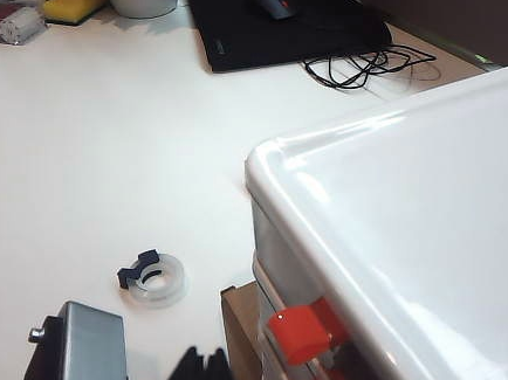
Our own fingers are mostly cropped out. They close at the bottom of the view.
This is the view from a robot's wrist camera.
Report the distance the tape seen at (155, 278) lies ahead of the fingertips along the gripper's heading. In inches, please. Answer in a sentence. The gripper's remaining advance to be level with the tape seen at (155, 278) is 11.4 inches.
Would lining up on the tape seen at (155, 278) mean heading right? No
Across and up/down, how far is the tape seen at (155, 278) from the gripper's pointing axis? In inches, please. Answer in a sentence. The sideways and vertical offset from the gripper's axis to the tape seen at (155, 278) is 3.5 inches to the left and 10.1 inches down.
